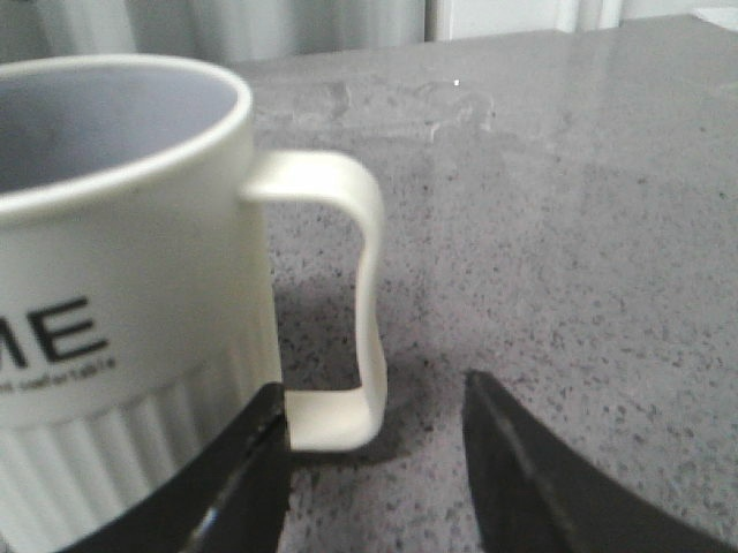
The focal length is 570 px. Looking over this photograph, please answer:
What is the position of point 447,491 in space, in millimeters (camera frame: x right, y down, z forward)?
(22, 60, 150)

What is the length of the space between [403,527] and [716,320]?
5.57 inches

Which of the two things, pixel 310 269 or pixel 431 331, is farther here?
pixel 310 269

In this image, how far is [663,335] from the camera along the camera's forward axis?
20.1 cm

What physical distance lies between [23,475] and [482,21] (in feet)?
1.798

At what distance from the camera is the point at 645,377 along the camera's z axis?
0.604 ft

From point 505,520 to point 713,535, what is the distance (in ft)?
0.287

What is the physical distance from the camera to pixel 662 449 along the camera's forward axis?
161 mm

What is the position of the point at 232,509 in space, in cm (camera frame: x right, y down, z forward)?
(-1.7, 3.1, 7.2)

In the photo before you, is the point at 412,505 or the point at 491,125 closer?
the point at 412,505

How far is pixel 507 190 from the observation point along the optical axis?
0.298 m

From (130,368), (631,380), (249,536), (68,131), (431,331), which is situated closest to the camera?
(249,536)

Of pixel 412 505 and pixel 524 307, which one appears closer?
pixel 412 505

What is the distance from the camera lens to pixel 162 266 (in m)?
0.095

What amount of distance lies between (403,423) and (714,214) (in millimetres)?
199

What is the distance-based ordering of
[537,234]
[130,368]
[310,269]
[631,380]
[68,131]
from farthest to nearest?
1. [537,234]
2. [310,269]
3. [631,380]
4. [68,131]
5. [130,368]

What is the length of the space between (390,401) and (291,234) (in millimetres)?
112

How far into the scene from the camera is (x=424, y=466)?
0.515 ft

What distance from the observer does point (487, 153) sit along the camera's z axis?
34.0 cm

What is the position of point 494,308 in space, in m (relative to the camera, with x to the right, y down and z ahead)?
(0.049, 0.017, 0.215)

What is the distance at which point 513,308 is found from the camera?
0.215m

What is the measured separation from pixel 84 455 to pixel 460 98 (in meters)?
0.380

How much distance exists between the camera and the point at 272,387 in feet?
0.357
